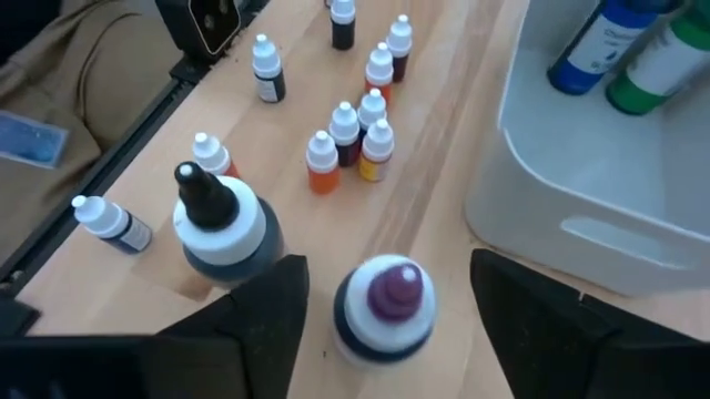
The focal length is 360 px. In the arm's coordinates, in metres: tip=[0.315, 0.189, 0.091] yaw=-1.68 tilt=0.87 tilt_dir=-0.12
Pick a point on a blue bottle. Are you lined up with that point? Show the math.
Blue bottle: at (600, 44)
Spot straight below the gripper: (392, 262)
Error right in the picture ≈ 0.146 m
Error up in the picture ≈ 0.163 m
Picture right, in the arm's axes = (cos(yaw), sin(yaw)) = (cos(-1.68), sin(-1.68)) = (-0.109, -0.994)
Picture up, in the arm's axes = (-sin(yaw), cos(yaw)) = (0.994, -0.109)
Move = error right * picture right + error up * picture up = 0.146 * (-0.109, -0.994) + 0.163 * (0.994, -0.109) = (0.146, -0.163) m
Goal = tip + move = (0.315, 0.189) + (0.146, -0.163) = (0.461, 0.026) m
Distance to move = sqrt(0.146^2 + (-0.163)^2) = 0.219 m
Lined up (within 0.02 m)? 0.219 >= 0.02, so no
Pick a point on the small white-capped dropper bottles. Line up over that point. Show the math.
Small white-capped dropper bottles: at (354, 140)
Spot straight below the gripper: (392, 262)
Error right in the picture ≈ -0.012 m
Error up in the picture ≈ 0.097 m
Picture right, in the arm's axes = (cos(yaw), sin(yaw)) = (cos(-1.68), sin(-1.68)) = (-0.109, -0.994)
Picture up, in the arm's axes = (-sin(yaw), cos(yaw)) = (0.994, -0.109)
Move = error right * picture right + error up * picture up = -0.012 * (-0.109, -0.994) + 0.097 * (0.994, -0.109) = (0.098, 0.001) m
Goal = tip + move = (0.315, 0.189) + (0.098, 0.001) = (0.413, 0.190) m
Distance to move = sqrt(0.098^2 + 0.001^2) = 0.098 m
Lined up before moving (within 0.02 m)? 0.098 >= 0.02, so no
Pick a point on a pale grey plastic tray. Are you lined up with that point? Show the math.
Pale grey plastic tray: at (533, 211)
Spot straight below the gripper: (392, 262)
Error right in the picture ≈ 0.072 m
Error up in the picture ≈ 0.041 m
Picture right, in the arm's axes = (cos(yaw), sin(yaw)) = (cos(-1.68), sin(-1.68)) = (-0.109, -0.994)
Picture up, in the arm's axes = (-sin(yaw), cos(yaw)) = (0.994, -0.109)
Move = error right * picture right + error up * picture up = 0.072 * (-0.109, -0.994) + 0.041 * (0.994, -0.109) = (0.033, -0.076) m
Goal = tip + move = (0.315, 0.189) + (0.033, -0.076) = (0.348, 0.113) m
Distance to move = sqrt(0.033^2 + (-0.076)^2) = 0.083 m
Lined up (within 0.02 m)? 0.083 >= 0.02, so no
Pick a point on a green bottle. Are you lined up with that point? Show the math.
Green bottle: at (660, 61)
Spot straight below the gripper: (392, 262)
Error right in the picture ≈ 0.183 m
Error up in the picture ≈ 0.153 m
Picture right, in the arm's axes = (cos(yaw), sin(yaw)) = (cos(-1.68), sin(-1.68)) = (-0.109, -0.994)
Picture up, in the arm's axes = (-sin(yaw), cos(yaw)) = (0.994, -0.109)
Move = error right * picture right + error up * picture up = 0.183 * (-0.109, -0.994) + 0.153 * (0.994, -0.109) = (0.132, -0.199) m
Goal = tip + move = (0.315, 0.189) + (0.132, -0.199) = (0.447, -0.010) m
Distance to move = sqrt(0.132^2 + (-0.199)^2) = 0.239 m
Lined up (within 0.02 m)? 0.239 >= 0.02, so no
